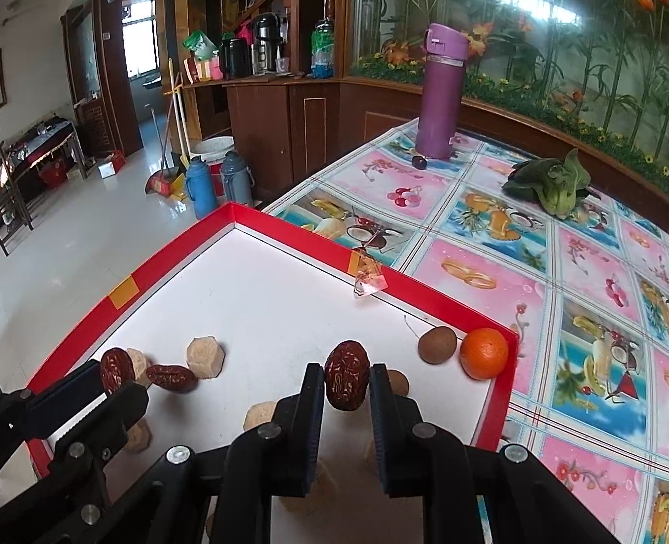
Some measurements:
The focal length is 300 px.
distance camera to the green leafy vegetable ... 31.8 cm
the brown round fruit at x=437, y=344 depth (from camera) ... 17.9 cm
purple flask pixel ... x=440, y=91
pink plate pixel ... No pink plate in view
